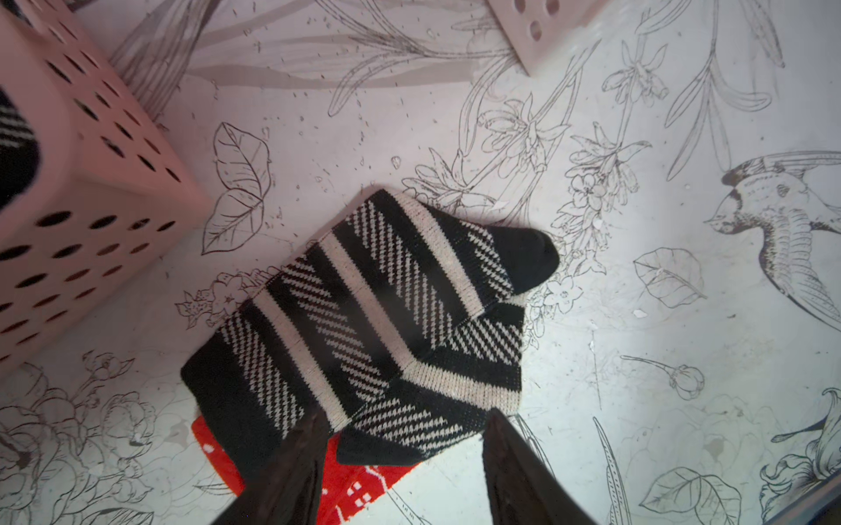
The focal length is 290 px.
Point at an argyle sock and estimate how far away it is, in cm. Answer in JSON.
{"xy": [407, 270], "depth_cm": 14.5}
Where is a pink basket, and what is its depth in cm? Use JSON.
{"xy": [112, 201], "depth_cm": 9.5}
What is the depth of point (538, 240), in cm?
15.0
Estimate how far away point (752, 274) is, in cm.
17.8
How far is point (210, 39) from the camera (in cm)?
15.5
